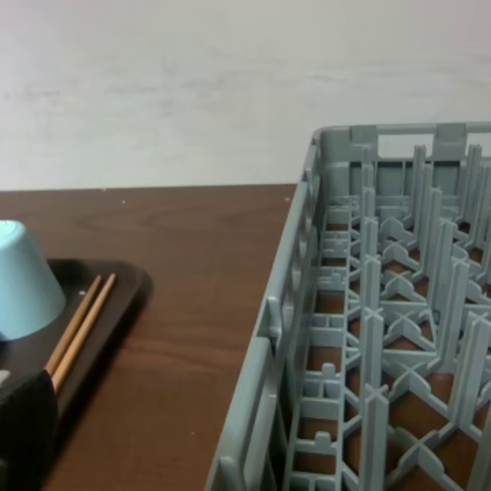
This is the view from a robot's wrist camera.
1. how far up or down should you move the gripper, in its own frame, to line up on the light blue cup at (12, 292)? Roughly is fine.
Move the gripper 11 centimetres down.
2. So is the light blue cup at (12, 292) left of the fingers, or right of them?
Left, I think.
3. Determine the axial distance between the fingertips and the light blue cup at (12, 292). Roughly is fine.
Around 23 centimetres forward.
